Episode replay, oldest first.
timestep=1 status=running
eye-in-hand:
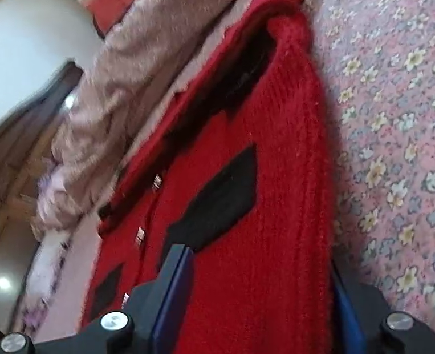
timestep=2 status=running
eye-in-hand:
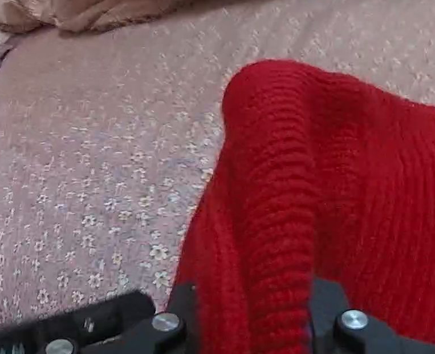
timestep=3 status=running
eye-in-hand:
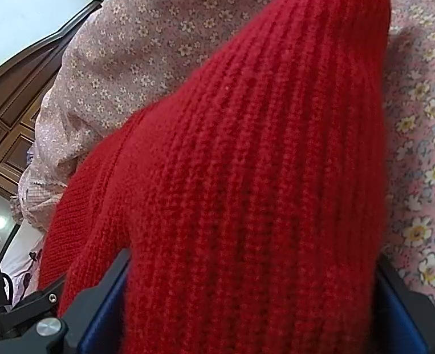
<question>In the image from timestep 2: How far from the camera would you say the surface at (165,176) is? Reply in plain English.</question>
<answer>The surface at (165,176) sits about 29 cm away.</answer>
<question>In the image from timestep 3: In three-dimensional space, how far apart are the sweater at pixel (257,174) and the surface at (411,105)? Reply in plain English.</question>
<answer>They're about 10 cm apart.</answer>
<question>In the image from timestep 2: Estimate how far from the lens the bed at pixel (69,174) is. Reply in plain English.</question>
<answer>Somewhere near 32 cm.</answer>
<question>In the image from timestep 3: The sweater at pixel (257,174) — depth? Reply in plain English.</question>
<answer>I'd say 8 cm.</answer>
